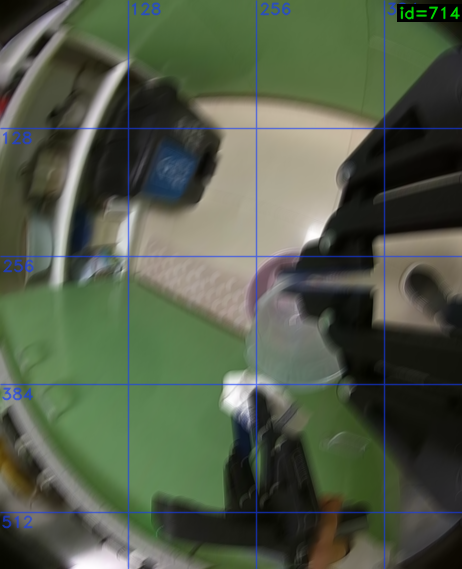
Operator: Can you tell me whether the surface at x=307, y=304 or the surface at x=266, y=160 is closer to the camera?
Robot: the surface at x=307, y=304
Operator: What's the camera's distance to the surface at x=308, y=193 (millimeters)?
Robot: 668 millimetres
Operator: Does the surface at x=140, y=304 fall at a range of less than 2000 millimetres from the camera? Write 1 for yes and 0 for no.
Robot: 1
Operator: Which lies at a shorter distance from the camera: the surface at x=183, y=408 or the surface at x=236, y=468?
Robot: the surface at x=236, y=468
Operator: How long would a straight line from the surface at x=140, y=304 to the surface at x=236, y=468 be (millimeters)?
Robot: 704 millimetres
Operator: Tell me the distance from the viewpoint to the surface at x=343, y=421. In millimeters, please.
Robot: 451 millimetres
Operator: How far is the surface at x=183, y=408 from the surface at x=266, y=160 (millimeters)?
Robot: 812 millimetres
